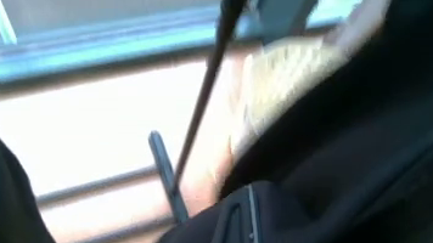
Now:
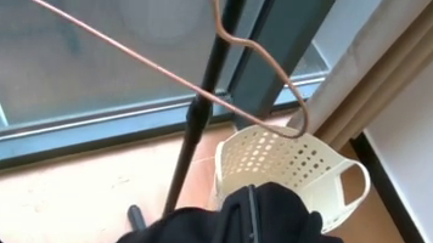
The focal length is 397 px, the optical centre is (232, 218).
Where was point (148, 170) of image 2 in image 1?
[171, 91]
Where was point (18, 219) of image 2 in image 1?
[35, 140]
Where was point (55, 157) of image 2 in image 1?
[70, 74]
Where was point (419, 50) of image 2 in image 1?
out of view
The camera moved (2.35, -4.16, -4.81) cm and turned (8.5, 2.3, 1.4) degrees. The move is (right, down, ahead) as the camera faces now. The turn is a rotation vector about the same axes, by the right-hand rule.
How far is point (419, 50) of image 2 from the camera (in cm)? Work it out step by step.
Same point in image 1: out of view, so can't triangulate
Depth: about 87.8 cm
